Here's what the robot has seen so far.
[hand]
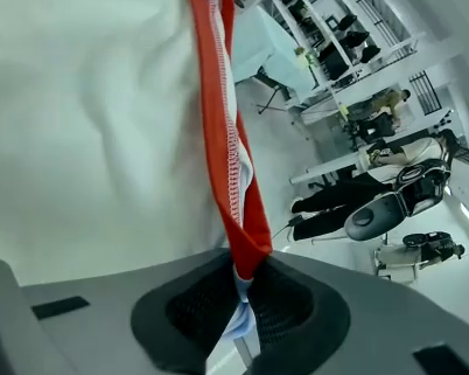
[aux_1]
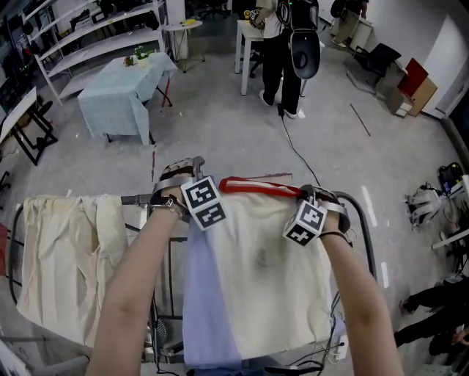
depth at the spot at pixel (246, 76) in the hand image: 1.105 m
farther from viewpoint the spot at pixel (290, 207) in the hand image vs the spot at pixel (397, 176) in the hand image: The spot at pixel (290, 207) in the hand image
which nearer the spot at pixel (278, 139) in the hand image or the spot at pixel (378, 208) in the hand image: The spot at pixel (378, 208) in the hand image
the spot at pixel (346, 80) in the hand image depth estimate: 1.947 m
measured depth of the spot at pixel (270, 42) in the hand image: 0.913 m
